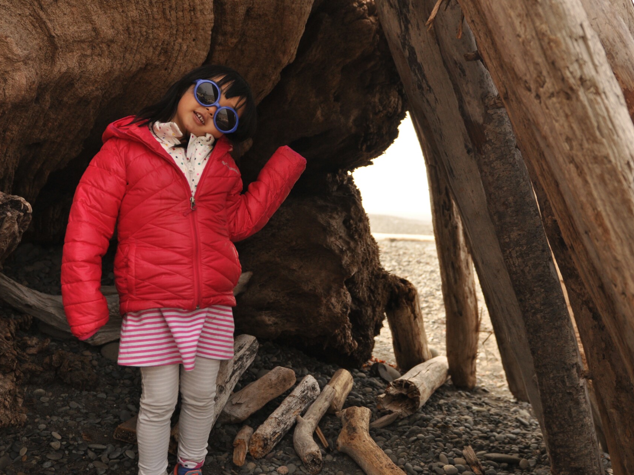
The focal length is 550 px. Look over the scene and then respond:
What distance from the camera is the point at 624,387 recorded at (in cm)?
242

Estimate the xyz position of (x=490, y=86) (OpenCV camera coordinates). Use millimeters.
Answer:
(907, -790, 2867)

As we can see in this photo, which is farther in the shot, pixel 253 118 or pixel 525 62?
pixel 253 118

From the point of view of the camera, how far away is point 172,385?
2548 mm

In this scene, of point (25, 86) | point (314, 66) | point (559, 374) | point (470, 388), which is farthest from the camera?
point (470, 388)

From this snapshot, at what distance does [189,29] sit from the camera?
9.37 ft

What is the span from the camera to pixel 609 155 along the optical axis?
1684mm

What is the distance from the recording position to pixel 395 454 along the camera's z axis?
3.36 m

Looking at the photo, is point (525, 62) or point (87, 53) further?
point (87, 53)

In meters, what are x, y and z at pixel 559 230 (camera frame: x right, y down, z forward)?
(1.11, -0.03, 2.51)

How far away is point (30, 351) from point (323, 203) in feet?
7.09

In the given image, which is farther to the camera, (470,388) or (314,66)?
(470,388)

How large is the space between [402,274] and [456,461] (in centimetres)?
729

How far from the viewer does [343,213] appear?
4.16 metres

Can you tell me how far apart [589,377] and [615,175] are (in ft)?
4.18

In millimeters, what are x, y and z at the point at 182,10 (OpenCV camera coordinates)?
(-688, -1163, 2783)

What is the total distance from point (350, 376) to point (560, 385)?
154 cm

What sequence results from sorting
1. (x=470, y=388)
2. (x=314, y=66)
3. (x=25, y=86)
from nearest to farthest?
(x=25, y=86) → (x=314, y=66) → (x=470, y=388)

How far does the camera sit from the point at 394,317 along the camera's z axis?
4.99 metres

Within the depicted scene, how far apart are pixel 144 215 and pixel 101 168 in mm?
285

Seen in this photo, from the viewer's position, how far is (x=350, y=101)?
3839mm

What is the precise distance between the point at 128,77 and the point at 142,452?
190 centimetres

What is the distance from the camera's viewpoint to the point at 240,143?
3.28m
